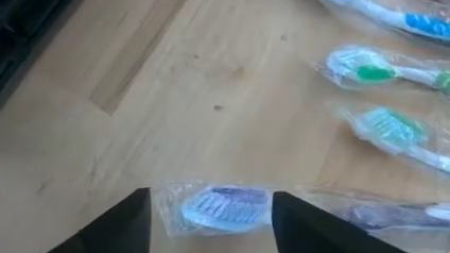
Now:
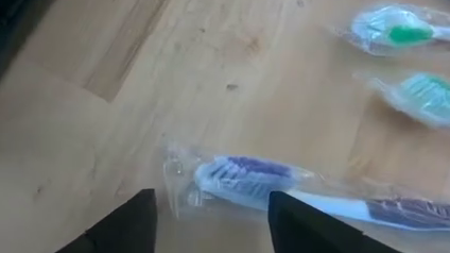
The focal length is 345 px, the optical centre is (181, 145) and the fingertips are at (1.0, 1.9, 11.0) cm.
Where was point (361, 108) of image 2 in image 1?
[332, 134]
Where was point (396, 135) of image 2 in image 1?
[360, 159]
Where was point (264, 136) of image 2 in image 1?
[243, 152]
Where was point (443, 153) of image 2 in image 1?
[400, 177]
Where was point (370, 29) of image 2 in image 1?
[342, 66]
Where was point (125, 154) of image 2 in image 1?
[121, 162]
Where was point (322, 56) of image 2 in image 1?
[299, 87]
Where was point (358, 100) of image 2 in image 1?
[328, 127]
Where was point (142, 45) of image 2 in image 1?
[142, 66]
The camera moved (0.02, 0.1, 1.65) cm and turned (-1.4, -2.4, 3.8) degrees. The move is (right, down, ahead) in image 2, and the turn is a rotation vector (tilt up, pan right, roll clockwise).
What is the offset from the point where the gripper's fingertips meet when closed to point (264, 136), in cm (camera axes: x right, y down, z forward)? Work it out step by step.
Match in image 1: (243, 152)
Lens distortion: small
Corrected for the turn = (243, 152) rotated by (1.4, 2.4, -3.8) degrees = (258, 139)
Parallax in x = 258 - 264 = -6 px, too small to triangulate
Estimated depth ≈ 12.6 cm
Right of the camera = (x - centre x) · depth / focal length = (264 - 181) · 12.6 / 345 = 3.0 cm
Down from the camera = (y - centre y) · depth / focal length = (136 - 145) · 12.6 / 345 = -0.3 cm
From the fingertips = (right, down, depth) - fingertips = (3.0, -0.3, 12.6) - (1.0, 1.9, 11.0) = (2.0, -2.2, 1.6) cm
Is that point where the fingertips would close? no
